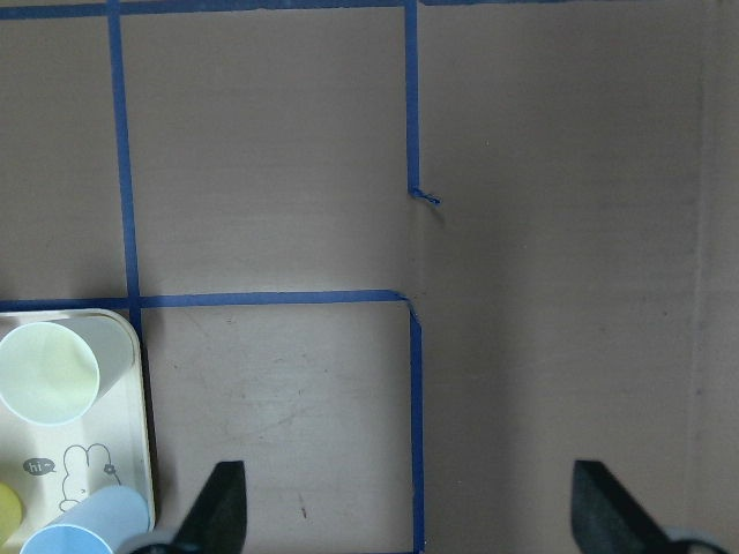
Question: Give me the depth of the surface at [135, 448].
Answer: 47.4 centimetres

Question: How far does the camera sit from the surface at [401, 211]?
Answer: 44.9 centimetres

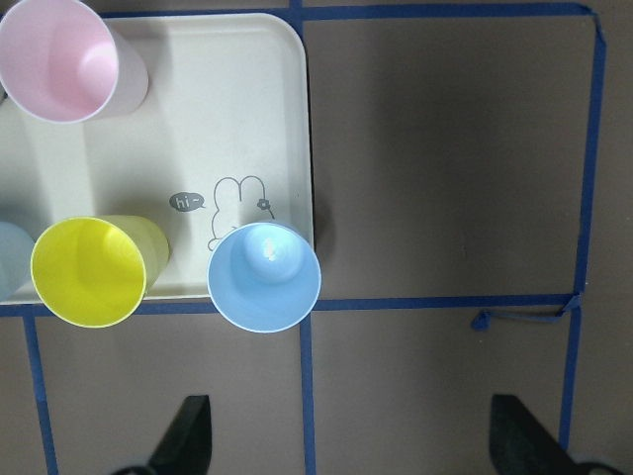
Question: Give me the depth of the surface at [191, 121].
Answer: 36.8 centimetres

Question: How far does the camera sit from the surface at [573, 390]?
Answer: 42.1 centimetres

